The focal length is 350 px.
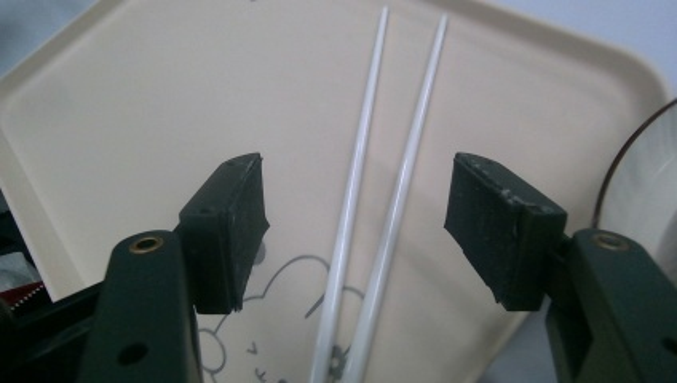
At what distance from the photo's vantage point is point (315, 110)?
19.7 cm

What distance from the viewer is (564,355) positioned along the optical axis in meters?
0.07

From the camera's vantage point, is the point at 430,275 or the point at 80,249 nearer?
the point at 430,275

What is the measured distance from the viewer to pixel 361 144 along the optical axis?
7.04 inches

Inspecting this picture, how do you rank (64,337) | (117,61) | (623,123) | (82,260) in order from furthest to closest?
(117,61), (82,260), (623,123), (64,337)

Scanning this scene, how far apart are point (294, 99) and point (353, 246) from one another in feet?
0.32

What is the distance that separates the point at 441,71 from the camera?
0.19 metres

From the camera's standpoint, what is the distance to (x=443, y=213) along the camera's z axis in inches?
5.99

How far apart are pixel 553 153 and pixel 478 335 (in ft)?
0.28

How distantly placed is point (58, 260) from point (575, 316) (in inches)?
9.32

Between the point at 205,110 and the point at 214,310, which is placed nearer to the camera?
the point at 214,310

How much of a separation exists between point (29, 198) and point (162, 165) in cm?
9.4

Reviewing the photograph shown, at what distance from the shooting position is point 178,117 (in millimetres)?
225

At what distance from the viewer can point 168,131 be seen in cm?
22.1

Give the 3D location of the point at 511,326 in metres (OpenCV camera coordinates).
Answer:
(0.060, 0.047, 0.120)

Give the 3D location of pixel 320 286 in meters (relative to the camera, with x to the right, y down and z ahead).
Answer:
(-0.008, 0.042, 0.152)

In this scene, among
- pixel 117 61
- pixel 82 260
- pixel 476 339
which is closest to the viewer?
pixel 476 339

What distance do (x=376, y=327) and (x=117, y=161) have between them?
0.19 m

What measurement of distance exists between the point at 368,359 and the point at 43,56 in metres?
0.35

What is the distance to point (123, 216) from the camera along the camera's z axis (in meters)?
0.20

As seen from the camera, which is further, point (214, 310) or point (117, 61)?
point (117, 61)

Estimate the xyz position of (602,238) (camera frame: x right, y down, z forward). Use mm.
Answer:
(55, 10, 71)

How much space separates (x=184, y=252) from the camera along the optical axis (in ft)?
0.25
